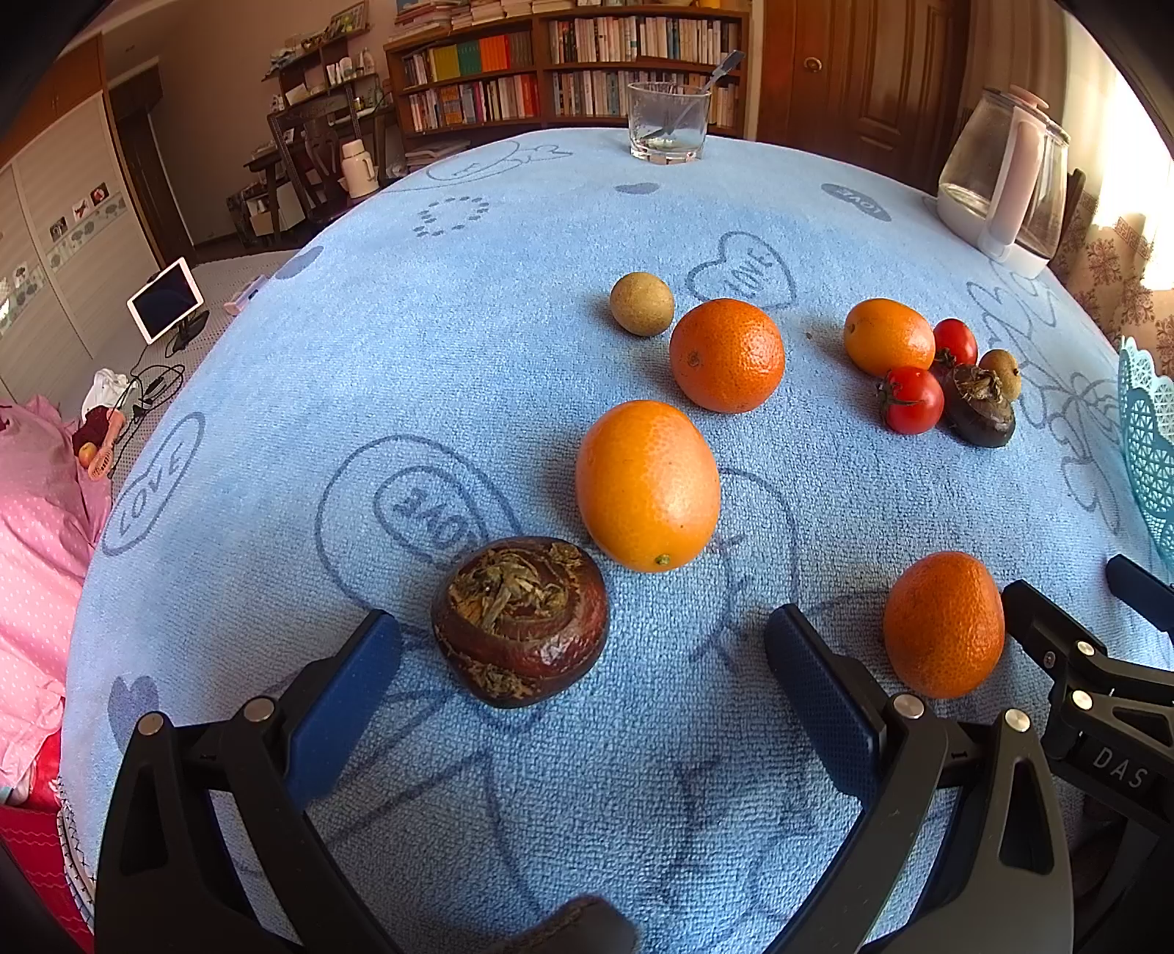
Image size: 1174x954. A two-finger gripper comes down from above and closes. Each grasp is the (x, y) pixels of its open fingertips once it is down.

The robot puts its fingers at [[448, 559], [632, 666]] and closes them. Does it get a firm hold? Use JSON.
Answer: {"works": true}

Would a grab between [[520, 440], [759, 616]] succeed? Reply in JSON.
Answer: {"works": true}

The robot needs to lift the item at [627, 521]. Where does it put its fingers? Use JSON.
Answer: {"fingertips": [[419, 632], [727, 495]]}

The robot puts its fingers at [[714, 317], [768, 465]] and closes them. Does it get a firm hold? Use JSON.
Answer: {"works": true}

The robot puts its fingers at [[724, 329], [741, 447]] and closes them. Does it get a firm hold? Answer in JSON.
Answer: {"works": true}

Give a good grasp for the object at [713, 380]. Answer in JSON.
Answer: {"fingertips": [[637, 356], [802, 404]]}

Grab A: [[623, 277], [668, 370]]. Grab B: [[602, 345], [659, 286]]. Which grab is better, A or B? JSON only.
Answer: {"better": "B", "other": "blocked"}

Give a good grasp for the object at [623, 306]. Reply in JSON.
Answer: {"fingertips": [[602, 357], [673, 283]]}

